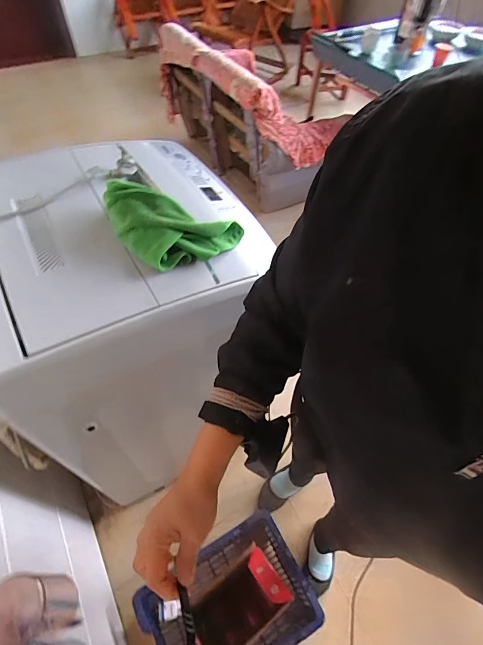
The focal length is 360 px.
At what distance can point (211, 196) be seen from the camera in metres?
0.760

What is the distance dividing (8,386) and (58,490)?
0.772m

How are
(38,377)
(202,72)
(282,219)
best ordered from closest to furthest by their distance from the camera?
(38,377) < (202,72) < (282,219)

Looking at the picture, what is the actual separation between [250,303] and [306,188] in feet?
5.330

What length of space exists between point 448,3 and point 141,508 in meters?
2.408

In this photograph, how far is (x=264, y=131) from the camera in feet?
5.185

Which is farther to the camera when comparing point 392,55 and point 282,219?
point 282,219

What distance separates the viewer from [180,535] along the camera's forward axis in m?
0.369

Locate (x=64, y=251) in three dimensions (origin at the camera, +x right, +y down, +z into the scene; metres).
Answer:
(-0.300, -0.120, 0.603)

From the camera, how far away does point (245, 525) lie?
1063mm

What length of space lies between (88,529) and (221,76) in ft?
5.990

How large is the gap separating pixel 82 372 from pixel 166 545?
295 mm

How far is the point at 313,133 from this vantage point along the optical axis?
166.7 cm

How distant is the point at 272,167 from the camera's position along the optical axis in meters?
1.682

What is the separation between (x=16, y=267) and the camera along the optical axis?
1.853ft

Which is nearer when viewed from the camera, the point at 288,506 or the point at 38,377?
the point at 38,377

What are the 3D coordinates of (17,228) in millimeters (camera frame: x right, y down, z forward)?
(-393, -164, 623)

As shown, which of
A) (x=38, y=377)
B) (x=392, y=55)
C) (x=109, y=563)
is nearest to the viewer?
(x=38, y=377)

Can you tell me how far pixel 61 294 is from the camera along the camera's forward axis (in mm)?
546

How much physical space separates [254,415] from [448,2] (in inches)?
80.95

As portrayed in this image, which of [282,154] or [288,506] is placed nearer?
[288,506]

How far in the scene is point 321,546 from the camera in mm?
1081

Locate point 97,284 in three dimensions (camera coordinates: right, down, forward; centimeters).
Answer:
(-23.2, -6.2, 57.5)
